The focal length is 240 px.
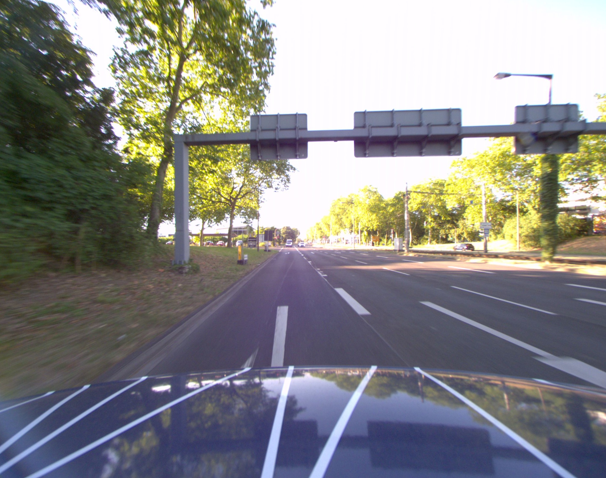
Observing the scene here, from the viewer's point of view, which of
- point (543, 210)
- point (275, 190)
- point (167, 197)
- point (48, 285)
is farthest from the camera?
point (275, 190)

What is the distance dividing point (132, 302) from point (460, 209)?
79.0m

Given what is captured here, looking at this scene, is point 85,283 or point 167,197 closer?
point 85,283

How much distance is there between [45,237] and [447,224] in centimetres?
7789

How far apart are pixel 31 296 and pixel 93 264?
195cm

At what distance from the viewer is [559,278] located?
30.2 ft

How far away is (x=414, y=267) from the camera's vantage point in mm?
13694

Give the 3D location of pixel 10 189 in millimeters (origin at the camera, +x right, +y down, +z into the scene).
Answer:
(-7382, -1245, 5819)

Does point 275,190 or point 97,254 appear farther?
point 275,190

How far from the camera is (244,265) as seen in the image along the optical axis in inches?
582

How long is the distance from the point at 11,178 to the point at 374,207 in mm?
76730

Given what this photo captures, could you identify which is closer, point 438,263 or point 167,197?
point 438,263

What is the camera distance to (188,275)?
959 centimetres

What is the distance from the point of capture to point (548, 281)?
28.7 feet

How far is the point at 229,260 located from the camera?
1671 centimetres

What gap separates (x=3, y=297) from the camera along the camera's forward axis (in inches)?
168

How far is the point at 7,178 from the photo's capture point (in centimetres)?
557

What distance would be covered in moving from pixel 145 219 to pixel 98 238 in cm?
300

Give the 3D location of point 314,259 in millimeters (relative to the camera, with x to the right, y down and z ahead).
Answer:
(915, 1744, 20473)

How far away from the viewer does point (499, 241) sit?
48217 mm

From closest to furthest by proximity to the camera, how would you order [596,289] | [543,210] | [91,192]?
[91,192]
[596,289]
[543,210]

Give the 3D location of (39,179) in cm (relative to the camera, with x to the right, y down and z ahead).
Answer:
(-658, -148, 580)

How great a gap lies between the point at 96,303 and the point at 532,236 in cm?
5203
